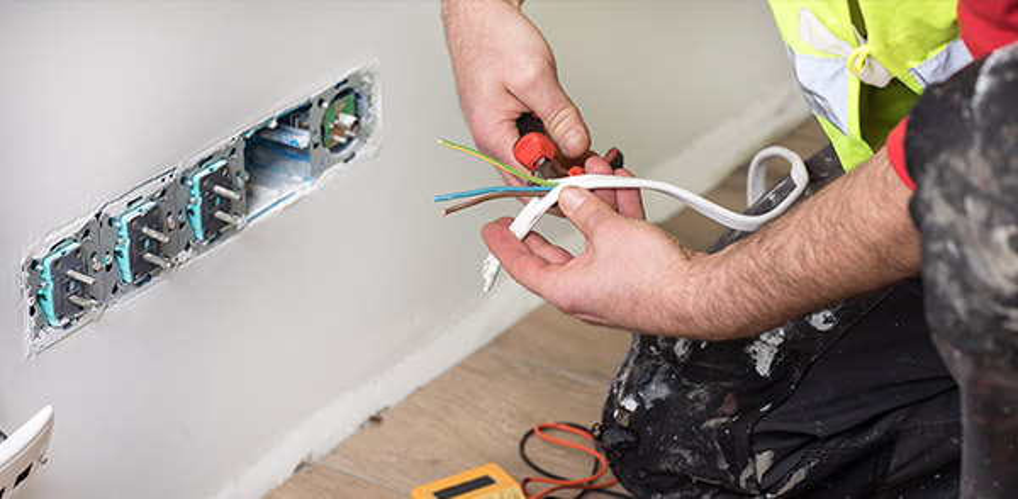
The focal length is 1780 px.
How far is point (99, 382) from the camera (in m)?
1.375
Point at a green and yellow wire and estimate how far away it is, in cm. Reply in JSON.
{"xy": [497, 163], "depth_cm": 135.4}
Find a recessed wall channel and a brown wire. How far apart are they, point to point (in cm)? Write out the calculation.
Recessed wall channel: pixel (194, 207), depth ≈ 141.2 cm
Brown wire: pixel (489, 197), depth ≈ 134.1 cm
Difference in the image plane ≈ 23.5 cm
Depth difference = 141.2 - 134.1 = 7.1 cm
Straight-line distance = √(difference in the image plane² + depth difference²) = √(23.5² + 7.1²) = 24.5 cm
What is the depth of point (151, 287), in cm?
139.8
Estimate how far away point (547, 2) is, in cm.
176.6
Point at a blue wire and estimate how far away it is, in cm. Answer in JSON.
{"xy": [491, 190], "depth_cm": 132.8}
